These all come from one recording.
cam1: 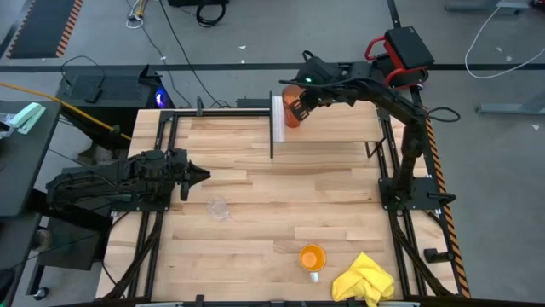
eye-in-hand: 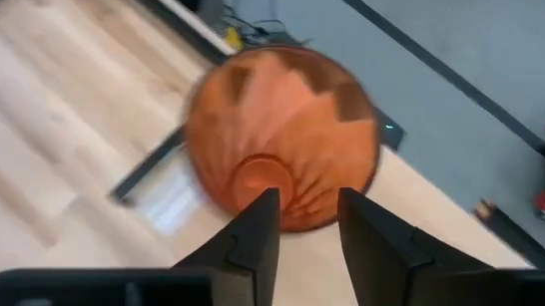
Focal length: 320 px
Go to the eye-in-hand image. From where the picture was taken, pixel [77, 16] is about 18.9 inches away.
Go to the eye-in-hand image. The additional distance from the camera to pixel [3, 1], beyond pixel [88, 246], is 3.0 inches.
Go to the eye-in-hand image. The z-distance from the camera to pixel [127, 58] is 18.5 inches.
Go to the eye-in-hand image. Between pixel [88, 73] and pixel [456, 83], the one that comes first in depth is pixel [88, 73].
